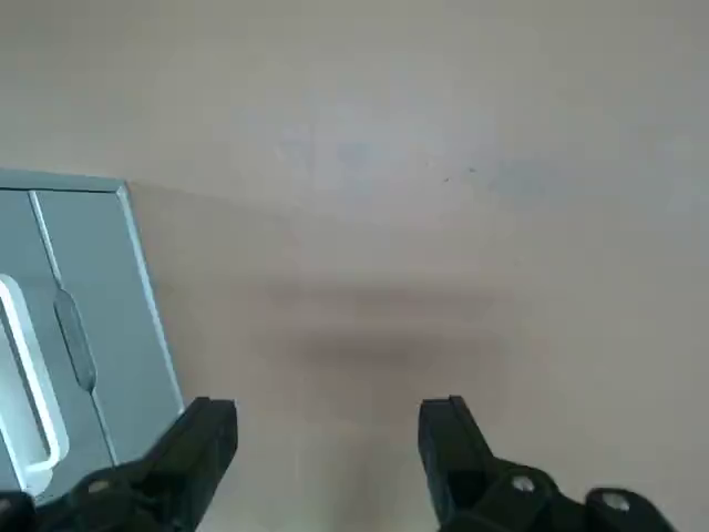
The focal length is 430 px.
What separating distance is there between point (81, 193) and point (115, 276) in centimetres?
10.4

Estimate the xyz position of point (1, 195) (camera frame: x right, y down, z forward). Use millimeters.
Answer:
(-321, -68, 383)

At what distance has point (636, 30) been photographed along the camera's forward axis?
21.09 inches

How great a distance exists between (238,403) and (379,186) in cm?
36.9

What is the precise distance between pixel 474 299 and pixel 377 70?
330 millimetres

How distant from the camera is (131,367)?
1.703ft

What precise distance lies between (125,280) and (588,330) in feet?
2.05

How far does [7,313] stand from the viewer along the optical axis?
33.2 centimetres

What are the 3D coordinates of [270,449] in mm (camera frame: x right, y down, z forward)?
(-129, 265, 631)

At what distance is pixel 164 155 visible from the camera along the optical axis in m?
0.57

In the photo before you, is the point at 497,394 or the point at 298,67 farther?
the point at 497,394

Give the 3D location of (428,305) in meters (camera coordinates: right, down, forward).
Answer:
(0.097, 0.048, 0.593)

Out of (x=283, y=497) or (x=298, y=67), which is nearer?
(x=298, y=67)

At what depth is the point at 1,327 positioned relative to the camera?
0.34 m

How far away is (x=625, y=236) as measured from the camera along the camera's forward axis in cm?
57.3

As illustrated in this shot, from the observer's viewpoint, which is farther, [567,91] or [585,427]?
[585,427]

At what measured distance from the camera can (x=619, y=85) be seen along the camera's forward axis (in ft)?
1.79

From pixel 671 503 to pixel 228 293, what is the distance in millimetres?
721

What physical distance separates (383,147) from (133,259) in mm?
364

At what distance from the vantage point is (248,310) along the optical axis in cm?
60.0

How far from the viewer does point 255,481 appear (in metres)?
0.64
